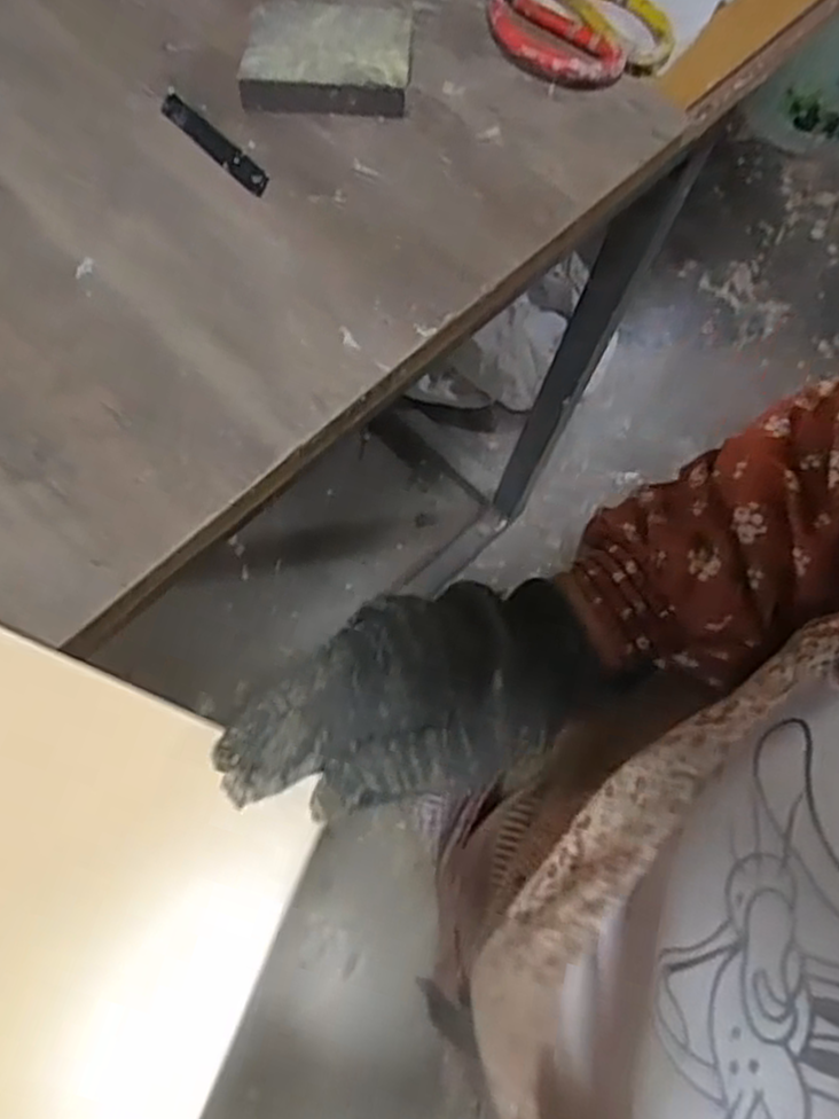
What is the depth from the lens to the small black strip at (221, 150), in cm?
51.2
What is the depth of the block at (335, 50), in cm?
52.5
